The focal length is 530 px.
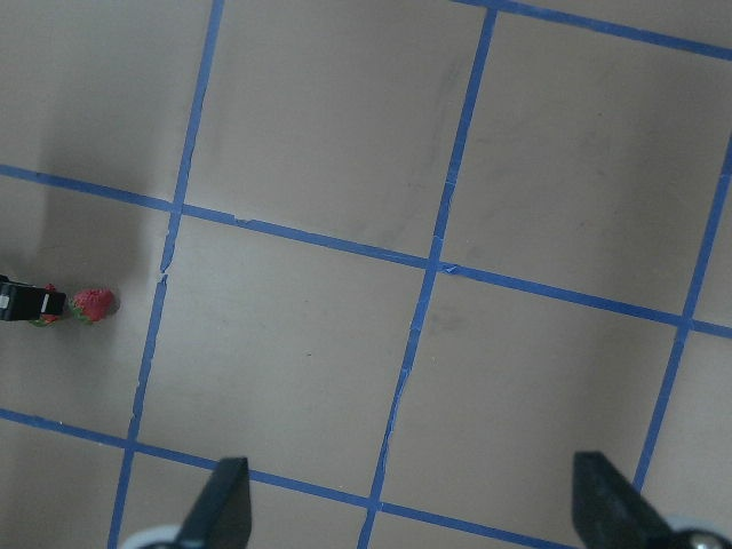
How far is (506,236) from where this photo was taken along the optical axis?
488 mm

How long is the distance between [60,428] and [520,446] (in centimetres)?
44.6

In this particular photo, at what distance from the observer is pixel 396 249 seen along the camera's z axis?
1.616ft

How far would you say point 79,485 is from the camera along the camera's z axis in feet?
1.708

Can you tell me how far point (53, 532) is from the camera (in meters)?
0.525

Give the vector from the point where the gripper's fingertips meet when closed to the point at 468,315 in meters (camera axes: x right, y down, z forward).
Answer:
(0.082, -0.022, 0.334)

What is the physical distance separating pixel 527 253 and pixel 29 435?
0.512 metres

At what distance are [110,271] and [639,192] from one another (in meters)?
0.497

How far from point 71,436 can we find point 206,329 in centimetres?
17.3

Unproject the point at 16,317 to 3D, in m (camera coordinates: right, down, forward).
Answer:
(-0.275, 0.032, 0.414)

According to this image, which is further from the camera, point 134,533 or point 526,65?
point 134,533

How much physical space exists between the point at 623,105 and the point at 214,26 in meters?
0.378

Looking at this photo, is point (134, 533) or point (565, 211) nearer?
point (565, 211)

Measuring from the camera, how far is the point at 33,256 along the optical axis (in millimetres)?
507

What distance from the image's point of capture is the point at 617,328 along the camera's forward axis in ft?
1.606

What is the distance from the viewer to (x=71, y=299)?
20.01 inches

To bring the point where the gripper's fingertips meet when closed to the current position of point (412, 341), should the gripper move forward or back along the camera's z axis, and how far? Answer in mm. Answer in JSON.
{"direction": "forward", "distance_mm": 338}

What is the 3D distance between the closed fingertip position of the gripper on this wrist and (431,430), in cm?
35.7

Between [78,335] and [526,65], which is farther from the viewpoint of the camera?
[78,335]

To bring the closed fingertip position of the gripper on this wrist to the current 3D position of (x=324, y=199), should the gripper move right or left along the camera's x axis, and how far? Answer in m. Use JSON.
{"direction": "left", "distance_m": 0.052}

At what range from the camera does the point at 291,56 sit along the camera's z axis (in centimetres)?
48.4

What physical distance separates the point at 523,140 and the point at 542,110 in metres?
0.031

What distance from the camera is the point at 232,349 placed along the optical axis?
19.90 inches

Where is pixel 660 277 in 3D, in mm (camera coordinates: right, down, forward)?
(268, 1, 484)

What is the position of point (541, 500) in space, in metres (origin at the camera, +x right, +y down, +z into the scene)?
(0.165, 0.213, 0.504)
